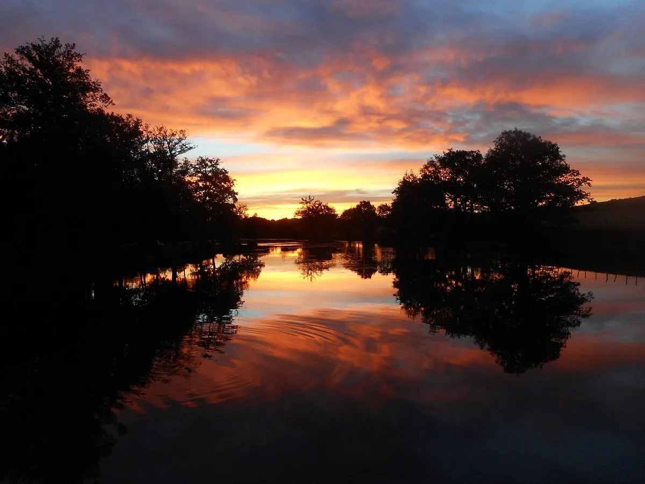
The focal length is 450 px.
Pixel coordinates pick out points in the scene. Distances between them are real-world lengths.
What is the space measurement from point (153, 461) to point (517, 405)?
552 cm

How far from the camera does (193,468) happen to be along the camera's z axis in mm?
5488

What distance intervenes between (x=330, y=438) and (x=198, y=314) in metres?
10.1

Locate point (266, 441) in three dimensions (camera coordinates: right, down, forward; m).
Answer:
(-0.76, 2.71, 6.14)

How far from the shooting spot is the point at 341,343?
37.0 ft

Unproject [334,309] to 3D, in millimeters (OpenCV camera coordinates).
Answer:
(430, 2397, 16078)

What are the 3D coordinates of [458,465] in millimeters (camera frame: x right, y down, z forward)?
(1659, 2725, 5508)

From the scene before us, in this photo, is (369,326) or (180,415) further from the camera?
(369,326)

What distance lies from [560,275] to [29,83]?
36514 mm

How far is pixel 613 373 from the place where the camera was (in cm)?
893

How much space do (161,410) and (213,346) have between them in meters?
3.67

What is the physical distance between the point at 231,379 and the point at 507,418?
4813mm

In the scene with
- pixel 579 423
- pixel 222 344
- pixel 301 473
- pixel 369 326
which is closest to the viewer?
pixel 301 473

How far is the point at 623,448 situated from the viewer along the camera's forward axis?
588cm

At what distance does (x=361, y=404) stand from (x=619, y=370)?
560cm

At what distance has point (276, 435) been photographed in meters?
6.31

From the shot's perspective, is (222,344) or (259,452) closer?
(259,452)

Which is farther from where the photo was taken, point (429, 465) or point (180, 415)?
point (180, 415)

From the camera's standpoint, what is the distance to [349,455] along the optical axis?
5.75 metres

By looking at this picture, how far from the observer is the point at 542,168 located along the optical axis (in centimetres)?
6181

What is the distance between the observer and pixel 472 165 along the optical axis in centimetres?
7888

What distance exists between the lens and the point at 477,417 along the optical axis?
685cm

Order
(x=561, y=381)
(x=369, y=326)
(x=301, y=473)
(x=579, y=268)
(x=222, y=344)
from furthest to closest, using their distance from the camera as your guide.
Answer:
(x=579, y=268)
(x=369, y=326)
(x=222, y=344)
(x=561, y=381)
(x=301, y=473)
